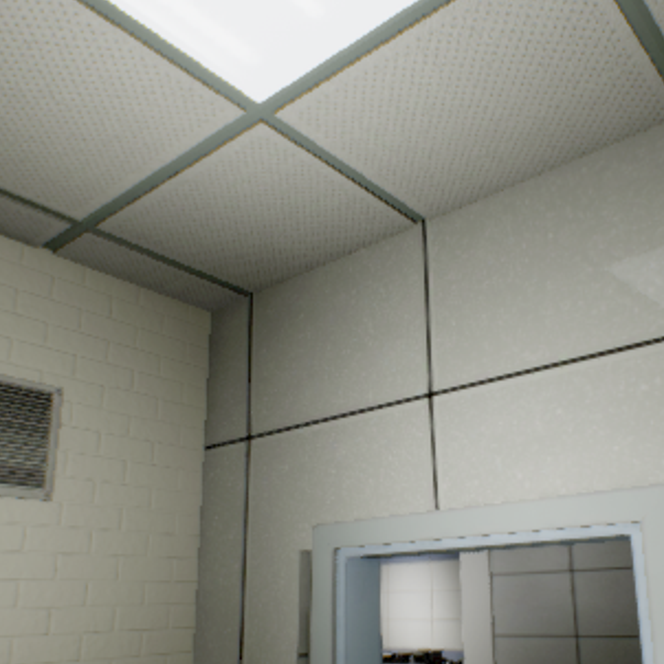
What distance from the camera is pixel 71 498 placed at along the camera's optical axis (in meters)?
2.82

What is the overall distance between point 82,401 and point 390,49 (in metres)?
1.85

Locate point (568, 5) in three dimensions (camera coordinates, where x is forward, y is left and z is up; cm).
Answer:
(178, -59, 78)

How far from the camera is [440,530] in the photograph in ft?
7.42

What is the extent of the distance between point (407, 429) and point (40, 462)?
140 cm

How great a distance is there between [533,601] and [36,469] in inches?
157

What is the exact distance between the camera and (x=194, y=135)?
2319mm

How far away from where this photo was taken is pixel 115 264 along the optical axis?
3144 mm

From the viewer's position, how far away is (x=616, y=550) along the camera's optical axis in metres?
4.87

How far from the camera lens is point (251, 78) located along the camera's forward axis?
2078 mm

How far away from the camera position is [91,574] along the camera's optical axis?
2.78 meters

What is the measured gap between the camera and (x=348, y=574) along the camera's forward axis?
2.54 metres

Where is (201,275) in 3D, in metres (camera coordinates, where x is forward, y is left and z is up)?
(3.24, 0.55, 0.22)

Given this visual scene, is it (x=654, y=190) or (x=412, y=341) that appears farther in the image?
(x=412, y=341)

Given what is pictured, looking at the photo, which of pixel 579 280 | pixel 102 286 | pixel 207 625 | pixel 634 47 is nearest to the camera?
pixel 634 47

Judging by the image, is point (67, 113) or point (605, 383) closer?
point (605, 383)

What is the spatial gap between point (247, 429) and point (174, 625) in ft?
2.92

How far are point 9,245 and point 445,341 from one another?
1.73 metres

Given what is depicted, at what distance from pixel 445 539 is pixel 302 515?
2.29 ft

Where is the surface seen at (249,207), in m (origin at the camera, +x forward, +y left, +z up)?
(2.69, 0.28, 0.43)

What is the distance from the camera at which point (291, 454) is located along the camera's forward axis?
290 cm

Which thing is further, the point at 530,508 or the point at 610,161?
the point at 610,161

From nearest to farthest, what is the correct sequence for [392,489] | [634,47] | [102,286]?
[634,47]
[392,489]
[102,286]
